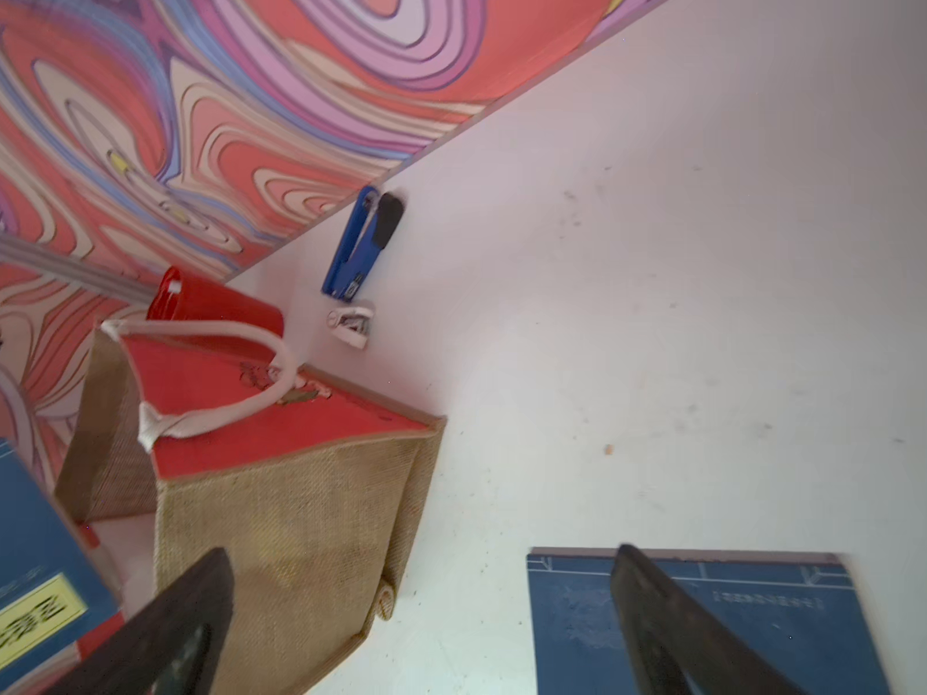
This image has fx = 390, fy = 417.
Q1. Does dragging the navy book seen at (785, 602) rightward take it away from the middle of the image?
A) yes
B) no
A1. A) yes

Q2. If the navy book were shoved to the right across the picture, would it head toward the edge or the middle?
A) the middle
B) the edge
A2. B) the edge

